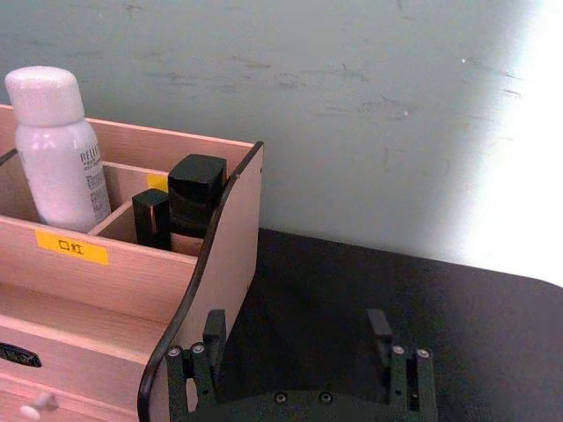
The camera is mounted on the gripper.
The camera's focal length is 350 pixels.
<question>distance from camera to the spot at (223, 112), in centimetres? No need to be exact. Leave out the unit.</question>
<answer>37</answer>
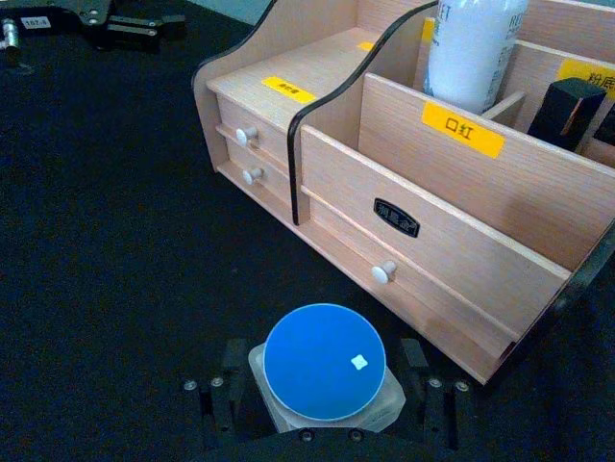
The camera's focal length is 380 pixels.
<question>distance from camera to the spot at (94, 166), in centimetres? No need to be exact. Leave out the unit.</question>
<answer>36</answer>
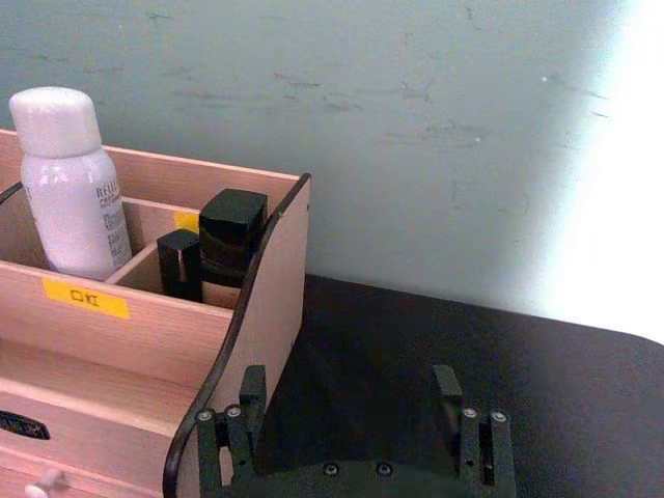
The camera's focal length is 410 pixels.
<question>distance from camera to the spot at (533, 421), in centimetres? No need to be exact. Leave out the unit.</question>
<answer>29</answer>
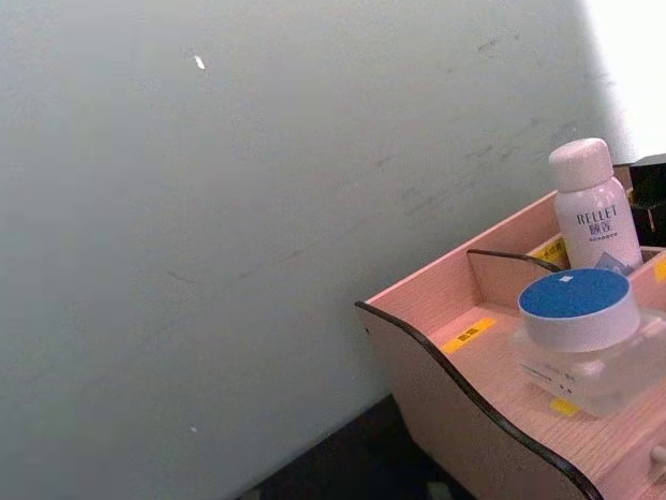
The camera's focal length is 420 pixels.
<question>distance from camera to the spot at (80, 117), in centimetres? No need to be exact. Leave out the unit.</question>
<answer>31</answer>
